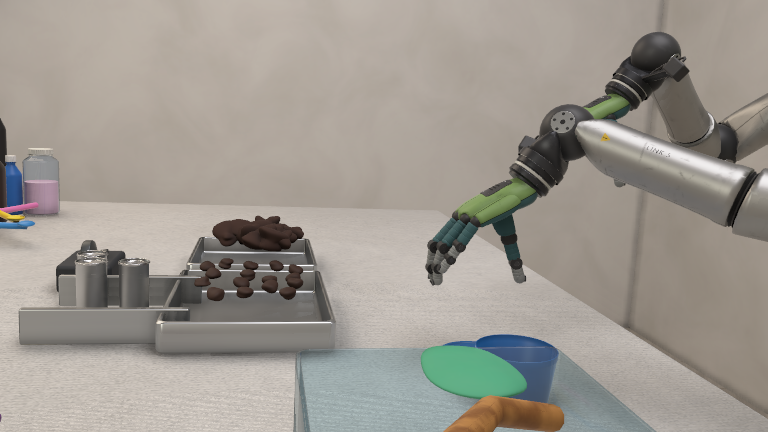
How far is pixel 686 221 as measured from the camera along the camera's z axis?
10.302ft

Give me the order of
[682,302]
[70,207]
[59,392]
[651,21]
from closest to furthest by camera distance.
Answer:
[59,392] → [70,207] → [682,302] → [651,21]

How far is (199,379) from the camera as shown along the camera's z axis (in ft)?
2.742

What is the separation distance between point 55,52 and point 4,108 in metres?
0.325

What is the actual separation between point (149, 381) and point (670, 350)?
9.676 ft

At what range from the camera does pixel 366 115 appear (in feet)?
10.528

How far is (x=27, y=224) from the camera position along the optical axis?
58.12 inches

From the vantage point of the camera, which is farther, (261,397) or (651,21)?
(651,21)

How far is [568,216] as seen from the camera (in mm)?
3460

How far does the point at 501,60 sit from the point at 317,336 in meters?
2.588

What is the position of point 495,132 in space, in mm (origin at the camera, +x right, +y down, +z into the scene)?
(540, -404, 3326)

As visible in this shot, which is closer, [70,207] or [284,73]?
[70,207]

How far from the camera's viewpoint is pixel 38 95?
296.1 cm

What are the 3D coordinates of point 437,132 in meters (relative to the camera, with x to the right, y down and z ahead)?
(0.255, -0.398, 3.278)

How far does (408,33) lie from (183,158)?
3.863 feet

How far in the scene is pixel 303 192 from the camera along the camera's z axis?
321.8 cm

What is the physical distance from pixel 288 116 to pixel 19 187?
4.758 ft

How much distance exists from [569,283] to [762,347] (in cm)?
102.3

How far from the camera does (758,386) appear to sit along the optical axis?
266.3cm

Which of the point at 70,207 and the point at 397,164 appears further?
the point at 397,164

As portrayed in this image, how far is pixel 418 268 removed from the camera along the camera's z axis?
4.851ft

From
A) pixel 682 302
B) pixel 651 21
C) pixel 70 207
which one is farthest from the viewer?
pixel 651 21

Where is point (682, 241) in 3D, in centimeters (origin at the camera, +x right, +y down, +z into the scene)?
(137.6, 11.8, 316.6)
